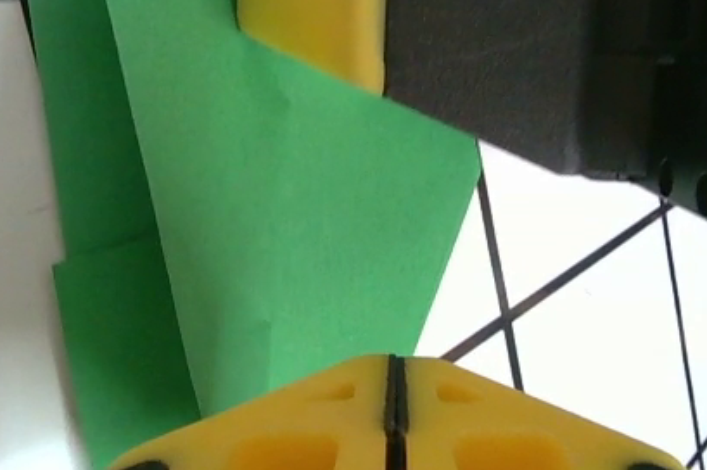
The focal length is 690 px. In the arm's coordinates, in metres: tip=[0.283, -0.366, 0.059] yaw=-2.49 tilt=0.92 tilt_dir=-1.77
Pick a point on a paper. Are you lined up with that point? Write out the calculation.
Paper: pixel (272, 170)
Spot straight below the gripper: (214, 337)
Error right in the picture ≈ 0.013 m
Error up in the picture ≈ 0.032 m
Picture right, in the arm's axes = (cos(yaw), sin(yaw)) = (cos(-2.49), sin(-2.49)) = (-0.795, -0.606)
Picture up, in the arm's axes = (-sin(yaw), cos(yaw)) = (0.606, -0.795)
Move = error right · picture right + error up · picture up = 0.013 · (-0.795, -0.606) + 0.032 · (0.606, -0.795) = (0.009, -0.033) m
Target = tip + move = (0.283, -0.366) + (0.009, -0.033) = (0.292, -0.399) m
Distance to move = √(0.009² + (-0.033)²) = 0.034 m
Lined up (within 0.02 m)? 0.034 ≥ 0.02, so no
